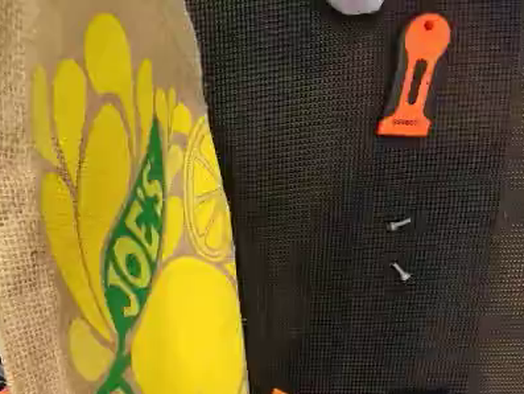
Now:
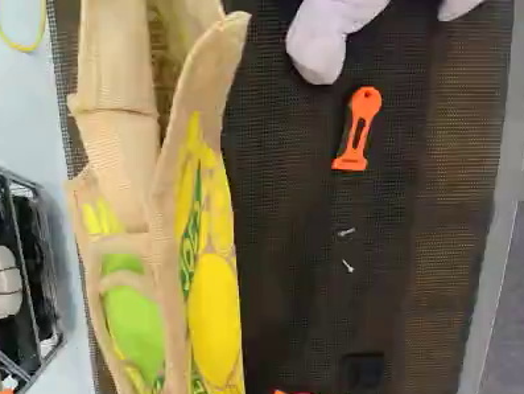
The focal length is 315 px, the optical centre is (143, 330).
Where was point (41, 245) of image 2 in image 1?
hidden
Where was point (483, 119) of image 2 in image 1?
out of view
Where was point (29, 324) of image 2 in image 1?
hidden
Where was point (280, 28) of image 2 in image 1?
out of view
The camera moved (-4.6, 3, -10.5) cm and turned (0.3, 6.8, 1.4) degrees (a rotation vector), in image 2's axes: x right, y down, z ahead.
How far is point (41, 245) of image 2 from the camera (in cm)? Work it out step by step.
Match in image 1: hidden, so can't triangulate
Depth: about 100.8 cm
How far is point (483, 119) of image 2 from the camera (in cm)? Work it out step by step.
Match in image 1: out of view, so can't triangulate
Depth: about 39.7 cm
